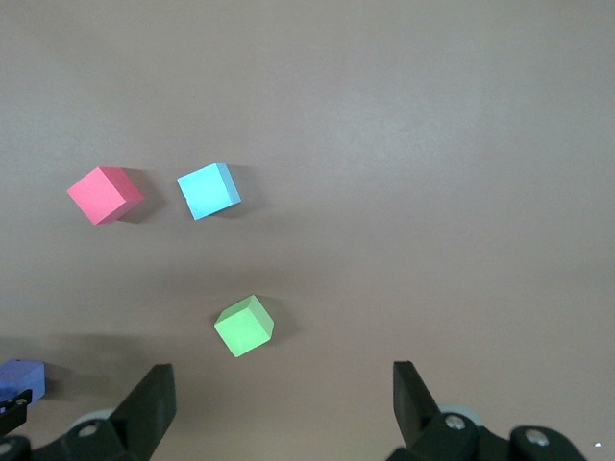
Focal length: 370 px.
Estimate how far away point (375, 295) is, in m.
0.584
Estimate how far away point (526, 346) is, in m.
0.594
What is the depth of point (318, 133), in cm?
54.7
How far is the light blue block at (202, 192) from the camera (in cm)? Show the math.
Actual size ≈ 6.7 cm
Opposite edges: (187, 199), (232, 180)
Apparent size = sqrt((232 - 187)^2 + (199 - 180)^2) = 49 px
Depth = focal length * actual size / apparent size = 370 * 6.7 / 49 = 50.6 cm
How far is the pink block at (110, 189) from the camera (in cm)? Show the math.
Actual size ≈ 7.7 cm
Opposite edges: (83, 211), (127, 177)
Apparent size = sqrt((127 - 83)^2 + (211 - 177)^2) = 56 px
Depth = focal length * actual size / apparent size = 370 * 7.7 / 56 = 50.9 cm
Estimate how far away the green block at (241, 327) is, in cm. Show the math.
Actual size ≈ 7.4 cm
Opposite edges: (223, 339), (267, 313)
Apparent size = sqrt((267 - 223)^2 + (339 - 313)^2) = 51 px
Depth = focal length * actual size / apparent size = 370 * 7.4 / 51 = 53.7 cm
